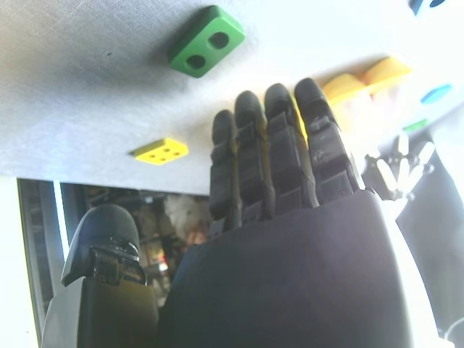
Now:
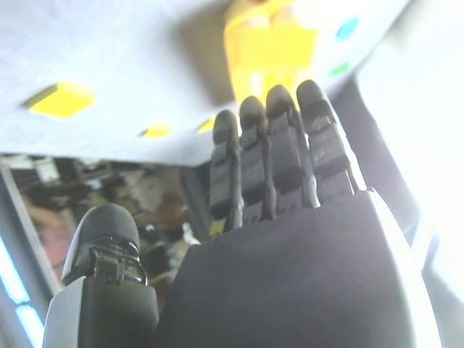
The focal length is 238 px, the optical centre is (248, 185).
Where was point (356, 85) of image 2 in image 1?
[429, 136]
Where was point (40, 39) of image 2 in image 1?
[165, 109]
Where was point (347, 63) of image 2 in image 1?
[426, 119]
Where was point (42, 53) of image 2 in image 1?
[162, 118]
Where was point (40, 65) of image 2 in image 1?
[156, 126]
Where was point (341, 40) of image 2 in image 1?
[426, 104]
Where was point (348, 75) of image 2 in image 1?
[423, 128]
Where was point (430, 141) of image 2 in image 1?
out of view
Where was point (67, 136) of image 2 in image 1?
[154, 175]
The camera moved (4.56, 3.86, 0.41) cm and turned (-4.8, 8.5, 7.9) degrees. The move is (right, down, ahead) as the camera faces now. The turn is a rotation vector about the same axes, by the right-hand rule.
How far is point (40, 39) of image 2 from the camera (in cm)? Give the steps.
Same point in image 1: (165, 109)
Lens distortion: too large to triangulate
Depth ≈ 15.6 cm
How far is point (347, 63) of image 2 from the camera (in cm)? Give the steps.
Same point in image 1: (426, 119)
Lens distortion: small
Corrected for the turn = (426, 119) rotated by (4.8, -8.5, -7.9) degrees = (369, 84)
Parallax in x = 369 - 347 = 22 px
Pixels from centre = 369 - 248 = 121 px
Depth = (focal length × move right - pixels from centre × move ahead) / parallax = (238 × 4.56 - 121 × 0.41) / 22 = (1085.28 - 49.61) / 22 = 1035.67 / 22 = 47.1 cm
